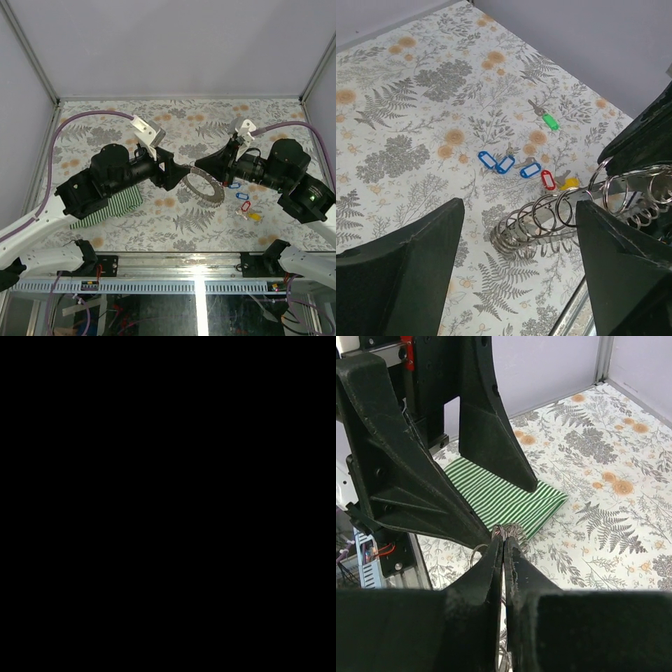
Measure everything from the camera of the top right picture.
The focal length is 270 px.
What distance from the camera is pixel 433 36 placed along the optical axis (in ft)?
2.362

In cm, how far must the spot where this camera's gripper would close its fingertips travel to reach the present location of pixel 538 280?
35.9

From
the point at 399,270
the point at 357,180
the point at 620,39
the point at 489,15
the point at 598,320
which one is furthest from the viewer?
the point at 489,15

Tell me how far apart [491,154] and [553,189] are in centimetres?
14.7

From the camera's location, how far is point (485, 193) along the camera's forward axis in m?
0.524

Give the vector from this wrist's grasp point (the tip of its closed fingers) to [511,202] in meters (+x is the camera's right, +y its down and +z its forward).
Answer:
(0.008, 0.046, 0.374)

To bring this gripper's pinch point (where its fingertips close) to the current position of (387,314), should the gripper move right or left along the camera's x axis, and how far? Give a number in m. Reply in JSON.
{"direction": "left", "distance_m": 0.038}

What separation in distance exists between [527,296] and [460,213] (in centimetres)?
36.0

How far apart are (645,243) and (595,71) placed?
0.749m

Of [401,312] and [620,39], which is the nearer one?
[401,312]

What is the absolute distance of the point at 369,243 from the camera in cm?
8.8

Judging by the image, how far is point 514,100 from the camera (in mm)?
655

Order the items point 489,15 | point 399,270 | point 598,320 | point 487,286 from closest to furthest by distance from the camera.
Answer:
1. point 399,270
2. point 598,320
3. point 487,286
4. point 489,15

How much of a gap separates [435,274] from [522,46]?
30.03 inches

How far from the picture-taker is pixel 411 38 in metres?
0.699

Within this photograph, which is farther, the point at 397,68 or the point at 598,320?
the point at 397,68

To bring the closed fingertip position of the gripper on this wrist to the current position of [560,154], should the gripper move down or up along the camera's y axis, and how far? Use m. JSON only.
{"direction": "up", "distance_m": 0.051}

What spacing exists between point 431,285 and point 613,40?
28.64 inches

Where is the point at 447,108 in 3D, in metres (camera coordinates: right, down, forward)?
(-0.124, -0.131, 0.609)

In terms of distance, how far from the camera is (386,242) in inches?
3.46

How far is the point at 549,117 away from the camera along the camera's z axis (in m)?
0.647

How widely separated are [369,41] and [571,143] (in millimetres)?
536

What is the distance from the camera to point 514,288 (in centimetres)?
44.9

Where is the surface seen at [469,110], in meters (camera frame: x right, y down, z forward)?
(-0.075, -0.129, 0.617)

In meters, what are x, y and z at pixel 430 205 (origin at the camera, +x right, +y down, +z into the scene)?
(-0.130, 0.067, 0.496)

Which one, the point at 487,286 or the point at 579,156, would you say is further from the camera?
the point at 579,156

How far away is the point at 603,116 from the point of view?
0.681m
